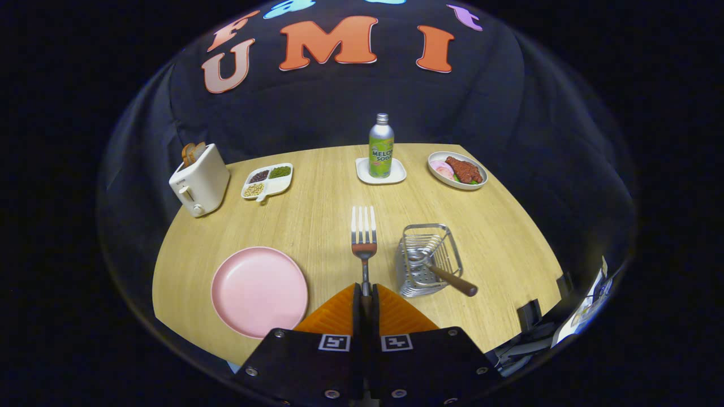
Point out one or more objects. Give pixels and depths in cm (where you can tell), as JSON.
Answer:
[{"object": "wire cutlery holder", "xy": [428, 259]}, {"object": "soda bottle", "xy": [381, 145], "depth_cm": 40.3}, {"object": "fork", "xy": [363, 233]}, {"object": "wooden table", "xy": [317, 215], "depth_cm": 40.0}]

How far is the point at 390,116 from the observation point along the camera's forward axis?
0.626 m

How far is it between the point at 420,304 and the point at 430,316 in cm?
2.8

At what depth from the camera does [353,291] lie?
12.3 centimetres

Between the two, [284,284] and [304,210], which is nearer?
[284,284]

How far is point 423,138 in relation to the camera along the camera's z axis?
2.337ft

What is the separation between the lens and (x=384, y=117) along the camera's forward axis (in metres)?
0.359

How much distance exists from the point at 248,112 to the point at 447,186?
799 millimetres

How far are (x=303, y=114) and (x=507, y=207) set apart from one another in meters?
0.775

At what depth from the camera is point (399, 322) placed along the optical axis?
8.2cm

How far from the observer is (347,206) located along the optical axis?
16.49 inches

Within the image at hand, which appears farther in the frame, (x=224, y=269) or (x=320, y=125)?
(x=320, y=125)

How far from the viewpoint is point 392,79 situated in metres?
0.488

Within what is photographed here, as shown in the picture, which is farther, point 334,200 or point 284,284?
point 334,200

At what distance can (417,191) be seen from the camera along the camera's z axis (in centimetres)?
45.9

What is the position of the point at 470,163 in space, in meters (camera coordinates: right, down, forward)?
(0.349, -0.183, 0.534)

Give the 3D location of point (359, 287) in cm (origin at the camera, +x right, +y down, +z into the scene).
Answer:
(-0.6, 6.6, 12.9)

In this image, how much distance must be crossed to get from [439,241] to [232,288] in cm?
37.9
